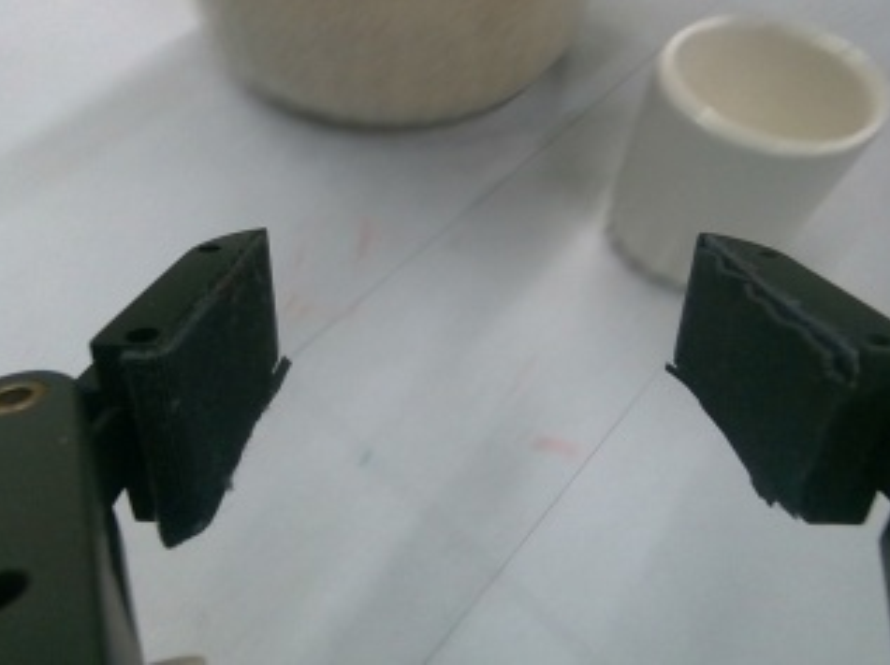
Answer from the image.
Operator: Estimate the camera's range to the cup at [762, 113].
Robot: Approximately 20.5 cm.
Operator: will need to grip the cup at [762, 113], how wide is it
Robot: It's about 6.0 cm across.
